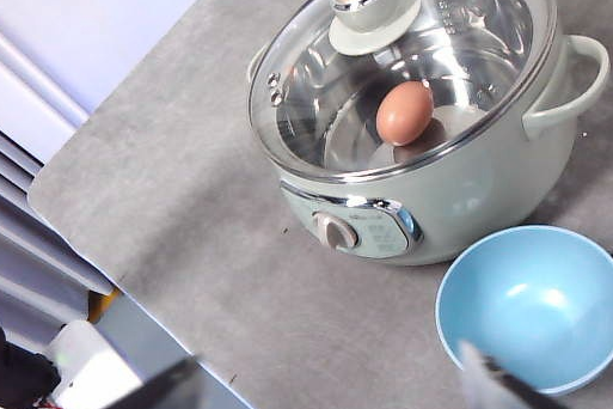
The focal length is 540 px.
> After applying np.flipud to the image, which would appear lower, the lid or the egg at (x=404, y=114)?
The lid
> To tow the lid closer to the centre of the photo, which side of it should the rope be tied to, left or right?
Left
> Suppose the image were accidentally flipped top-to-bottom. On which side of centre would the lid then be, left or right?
Right
